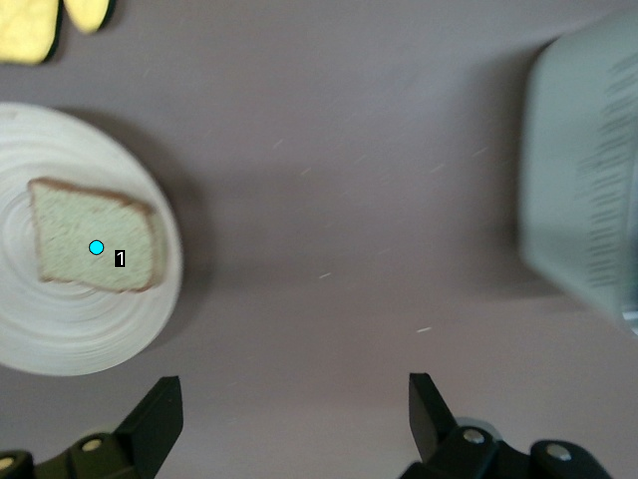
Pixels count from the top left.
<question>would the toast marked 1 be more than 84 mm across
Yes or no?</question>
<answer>yes</answer>
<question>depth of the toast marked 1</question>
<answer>413 mm</answer>
